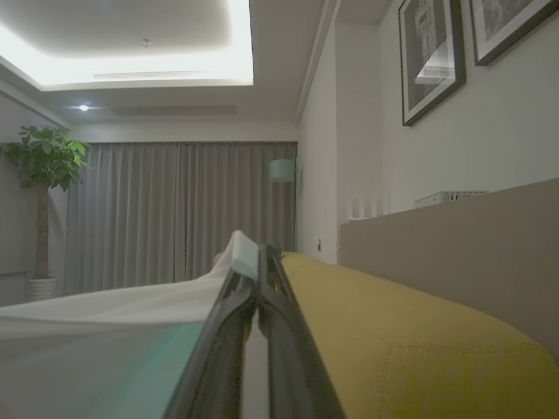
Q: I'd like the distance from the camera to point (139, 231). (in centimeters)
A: 357.9 centimeters
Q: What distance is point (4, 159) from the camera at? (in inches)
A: 102.5 inches
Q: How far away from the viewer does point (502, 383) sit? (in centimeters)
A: 36.1 centimeters
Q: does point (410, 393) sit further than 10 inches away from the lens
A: yes
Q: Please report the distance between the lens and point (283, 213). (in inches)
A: 146.7 inches
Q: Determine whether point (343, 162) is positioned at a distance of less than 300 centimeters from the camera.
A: yes
